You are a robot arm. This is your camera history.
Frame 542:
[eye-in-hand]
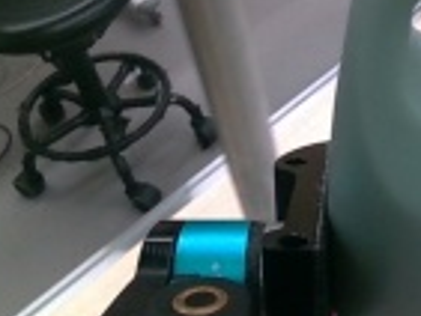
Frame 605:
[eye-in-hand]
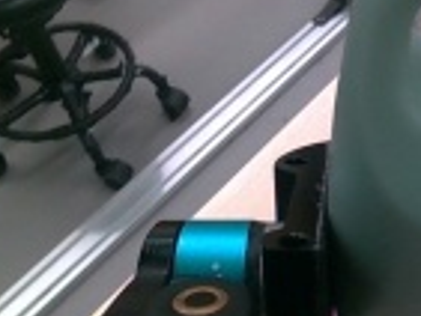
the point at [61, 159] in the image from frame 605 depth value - 5 feet
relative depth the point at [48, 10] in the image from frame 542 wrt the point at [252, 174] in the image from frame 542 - 3 feet
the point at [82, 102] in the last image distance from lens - 5 feet
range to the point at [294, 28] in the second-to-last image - 6 feet
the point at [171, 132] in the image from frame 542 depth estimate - 5 feet
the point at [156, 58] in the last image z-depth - 5 feet
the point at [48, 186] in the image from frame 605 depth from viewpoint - 5 feet
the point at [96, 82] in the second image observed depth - 5 feet
